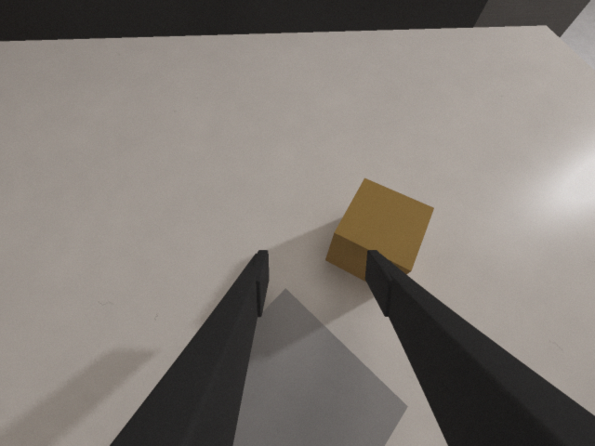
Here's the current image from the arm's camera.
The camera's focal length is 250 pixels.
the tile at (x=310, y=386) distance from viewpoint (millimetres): 159
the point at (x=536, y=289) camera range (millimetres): 193
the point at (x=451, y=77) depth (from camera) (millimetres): 319
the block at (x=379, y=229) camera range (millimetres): 159
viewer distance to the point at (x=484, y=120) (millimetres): 282
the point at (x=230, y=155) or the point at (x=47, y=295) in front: point at (x=47, y=295)
